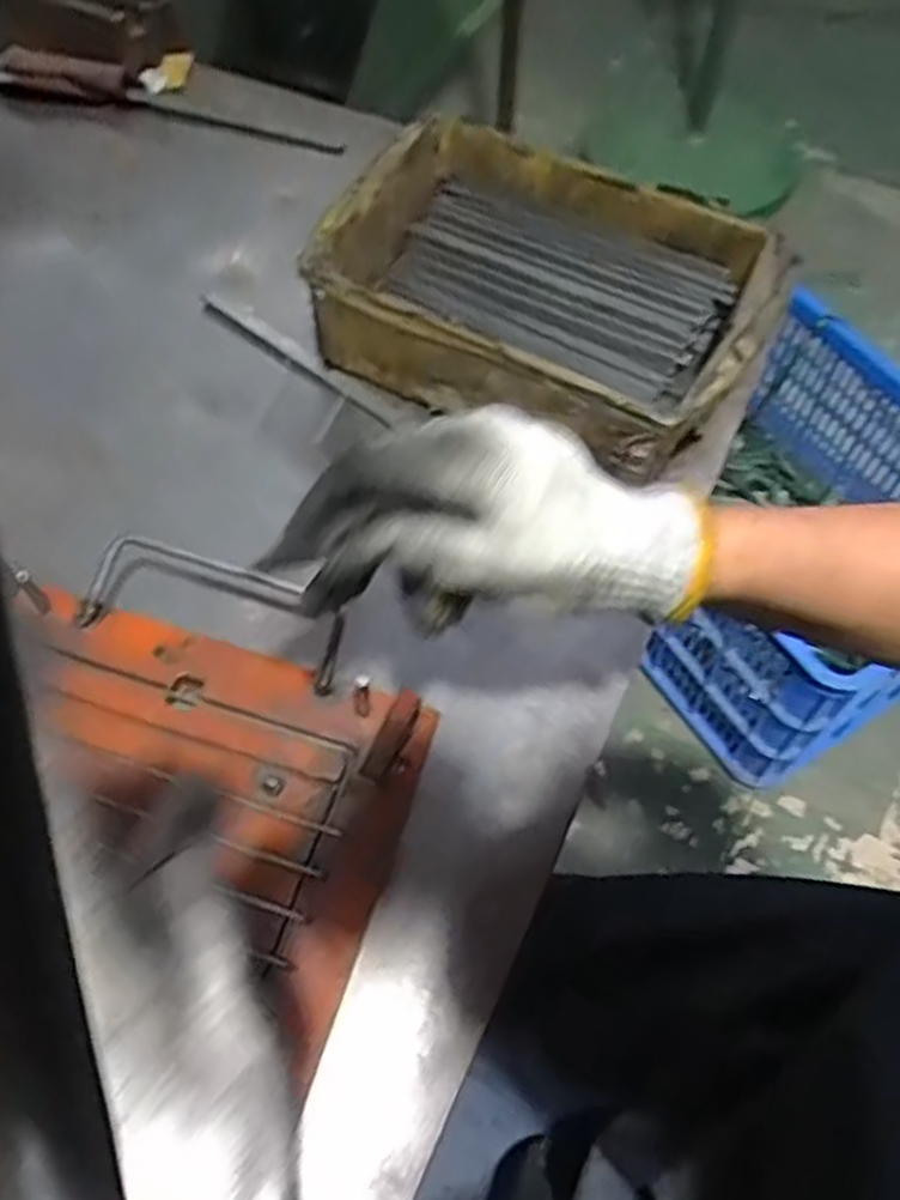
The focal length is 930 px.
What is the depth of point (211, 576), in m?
0.450
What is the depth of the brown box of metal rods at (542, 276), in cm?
57.8
